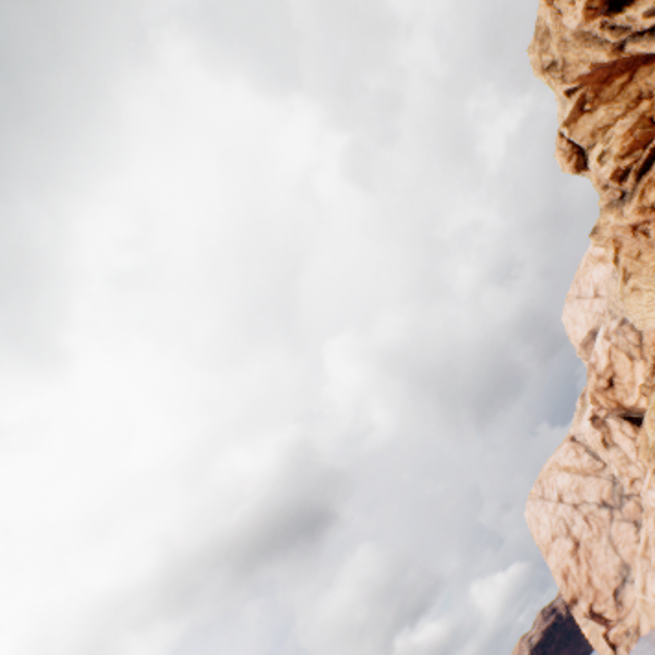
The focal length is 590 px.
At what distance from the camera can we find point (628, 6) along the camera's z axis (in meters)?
30.2

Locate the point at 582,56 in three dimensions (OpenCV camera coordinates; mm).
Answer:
(16520, -17041, 37797)

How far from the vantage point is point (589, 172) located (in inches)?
2058

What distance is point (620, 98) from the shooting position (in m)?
42.5

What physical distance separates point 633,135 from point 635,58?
7.13 metres

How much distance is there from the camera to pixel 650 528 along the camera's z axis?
7054 cm

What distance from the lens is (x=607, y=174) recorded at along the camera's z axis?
4846 cm

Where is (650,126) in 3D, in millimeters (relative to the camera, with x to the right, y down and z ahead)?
(25000, -15184, 44178)

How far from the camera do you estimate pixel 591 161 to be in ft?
161

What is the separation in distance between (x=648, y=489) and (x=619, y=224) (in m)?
39.7

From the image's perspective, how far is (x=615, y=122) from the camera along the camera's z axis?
45020mm

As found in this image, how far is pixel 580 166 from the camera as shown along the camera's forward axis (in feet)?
168

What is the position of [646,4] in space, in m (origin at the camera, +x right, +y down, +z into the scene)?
(16.11, -15.89, 29.39)

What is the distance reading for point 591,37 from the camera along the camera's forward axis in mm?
36681
